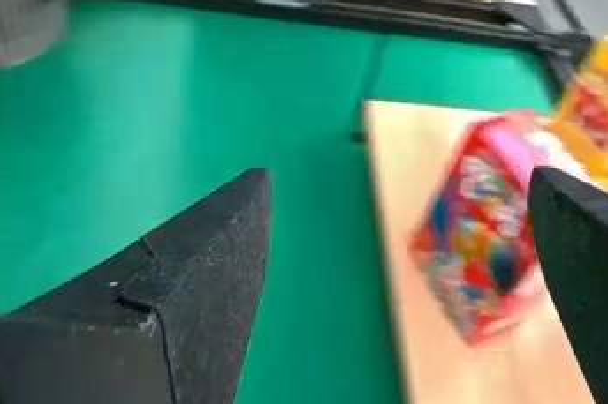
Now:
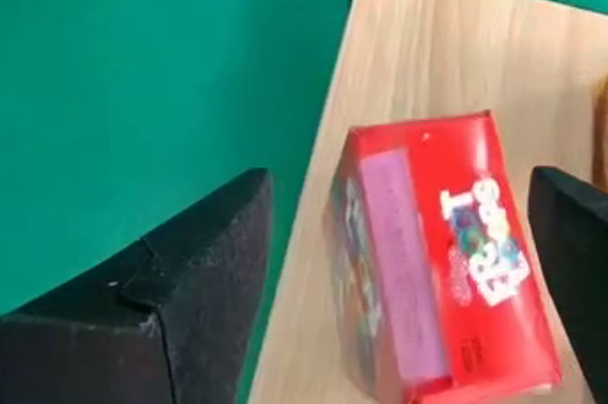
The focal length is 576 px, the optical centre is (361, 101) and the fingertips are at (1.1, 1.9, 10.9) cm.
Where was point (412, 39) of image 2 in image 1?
[416, 151]
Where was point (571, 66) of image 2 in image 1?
[521, 138]
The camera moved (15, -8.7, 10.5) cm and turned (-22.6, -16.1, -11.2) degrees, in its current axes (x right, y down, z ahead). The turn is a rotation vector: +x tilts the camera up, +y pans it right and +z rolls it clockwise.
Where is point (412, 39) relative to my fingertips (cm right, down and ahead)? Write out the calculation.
Match in image 1: (416, 151)
Lens distortion: small
Without the rotation = (416, 151) rotated by (22.6, 16.1, 11.2) degrees = (608, -58)
Disparity in x = 608 - 412 = 196 px
Pixels from centre = 608 - 361 = 247 px
Depth = (focal length × move right - pixels from centre × move ahead) / disparity = (576 × 15 - 247 × 10.5) / 196 = (8640 - 2593.5) / 196 = 6046.5 / 196 = 30.8 cm
Right of the camera = (x - centre x) × depth / focal length = (412 - 361) × 30.8 / 576 = 2.7 cm
Down from the camera = (y - centre y) × depth / focal length = (39 - 101) × 30.8 / 576 = -3.3 cm
From the fingertips = (right, down, depth) - fingertips = (2.7, -3.3, 30.8) - (1.1, 1.9, 10.9) = (1.6, -5.2, 19.9) cm
Would the fingertips close on that exact spot? no
